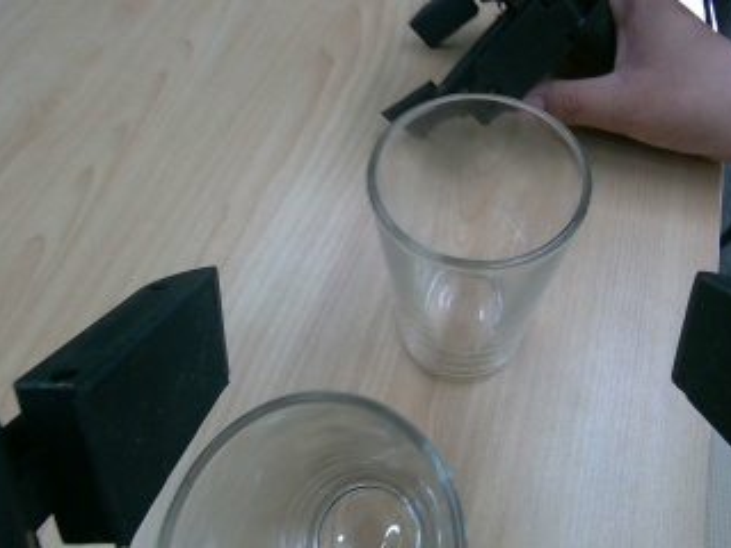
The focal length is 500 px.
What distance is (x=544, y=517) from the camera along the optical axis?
0.625 ft

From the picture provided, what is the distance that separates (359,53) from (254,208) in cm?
13.5

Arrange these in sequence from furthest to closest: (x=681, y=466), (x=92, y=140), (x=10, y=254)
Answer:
(x=92, y=140) > (x=10, y=254) > (x=681, y=466)

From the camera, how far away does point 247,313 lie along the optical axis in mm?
250

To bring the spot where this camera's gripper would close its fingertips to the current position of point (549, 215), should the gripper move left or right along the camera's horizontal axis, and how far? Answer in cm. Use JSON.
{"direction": "right", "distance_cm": 4.4}

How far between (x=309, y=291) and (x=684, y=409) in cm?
17.9

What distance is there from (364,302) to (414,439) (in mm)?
138

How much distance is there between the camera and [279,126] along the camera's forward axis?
307 millimetres

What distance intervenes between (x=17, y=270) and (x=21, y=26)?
0.220 metres

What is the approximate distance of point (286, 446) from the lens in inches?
4.96

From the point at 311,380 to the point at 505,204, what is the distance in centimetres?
11.7

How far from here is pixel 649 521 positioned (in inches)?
7.26

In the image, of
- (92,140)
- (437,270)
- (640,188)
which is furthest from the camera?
(92,140)

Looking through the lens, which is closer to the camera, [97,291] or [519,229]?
[519,229]

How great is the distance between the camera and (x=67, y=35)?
0.373 metres

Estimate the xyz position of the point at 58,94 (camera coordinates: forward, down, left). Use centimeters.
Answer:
(34.4, -11.9, 20.3)

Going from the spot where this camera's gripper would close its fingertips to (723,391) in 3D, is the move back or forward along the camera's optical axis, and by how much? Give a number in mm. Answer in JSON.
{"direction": "back", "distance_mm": 34}

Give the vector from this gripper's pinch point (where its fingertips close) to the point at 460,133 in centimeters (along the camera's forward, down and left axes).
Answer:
(5.2, -5.5, -1.3)

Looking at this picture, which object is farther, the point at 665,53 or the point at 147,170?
the point at 147,170

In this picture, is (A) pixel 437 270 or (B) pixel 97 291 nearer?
(A) pixel 437 270

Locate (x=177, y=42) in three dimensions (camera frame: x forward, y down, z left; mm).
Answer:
(356, -162, 131)

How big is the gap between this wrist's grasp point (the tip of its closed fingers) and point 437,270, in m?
0.020

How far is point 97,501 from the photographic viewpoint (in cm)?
6.5

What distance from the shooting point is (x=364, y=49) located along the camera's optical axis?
13.11 inches

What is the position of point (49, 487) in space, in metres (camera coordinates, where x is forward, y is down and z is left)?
(0.064, 0.026, 0.039)

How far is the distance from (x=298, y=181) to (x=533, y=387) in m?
0.168

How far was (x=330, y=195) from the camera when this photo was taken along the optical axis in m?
0.278
